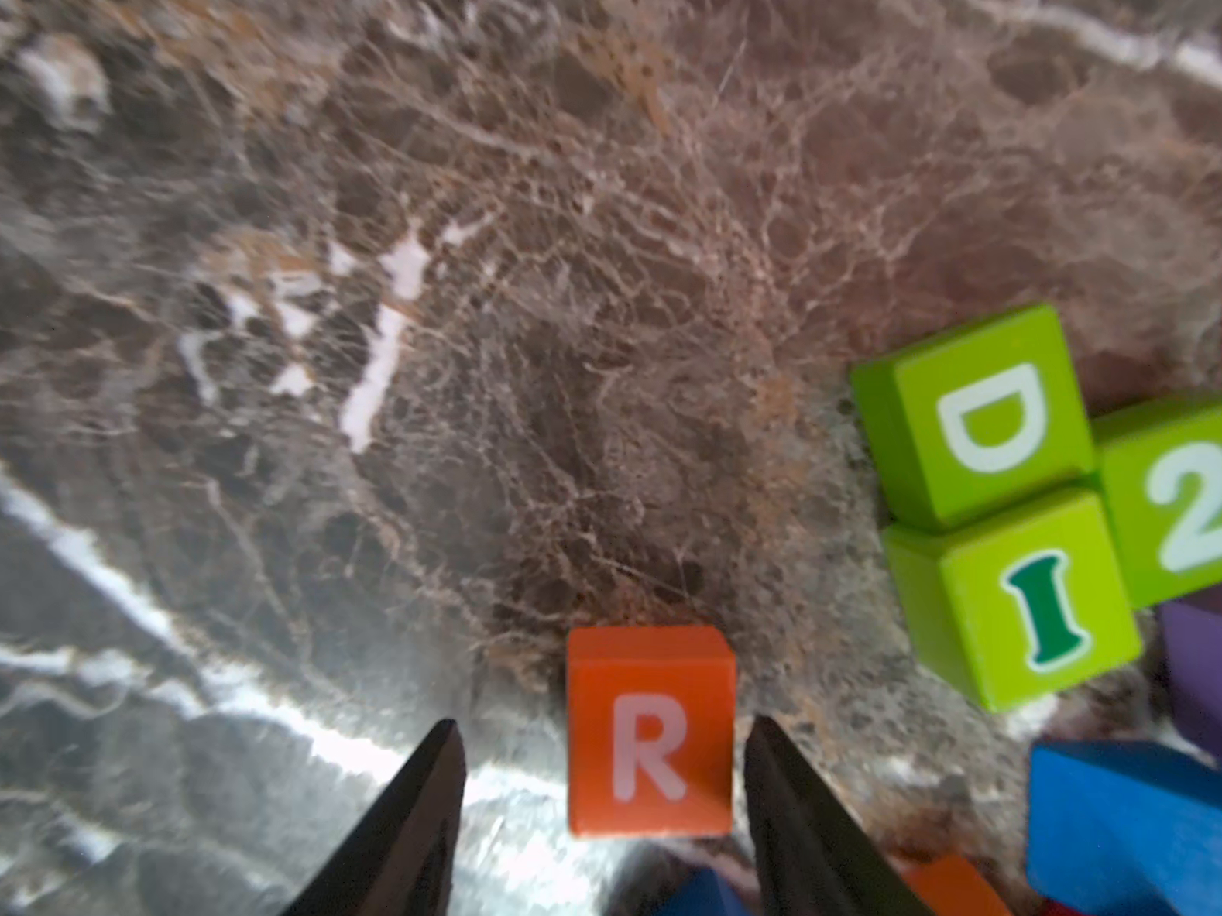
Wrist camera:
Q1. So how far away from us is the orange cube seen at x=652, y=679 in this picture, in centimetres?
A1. 8.9 cm

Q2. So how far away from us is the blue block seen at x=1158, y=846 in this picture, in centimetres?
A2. 9.6 cm

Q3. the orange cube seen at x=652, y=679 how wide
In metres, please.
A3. 0.028 m

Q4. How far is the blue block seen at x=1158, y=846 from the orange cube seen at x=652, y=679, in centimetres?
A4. 10.0 cm

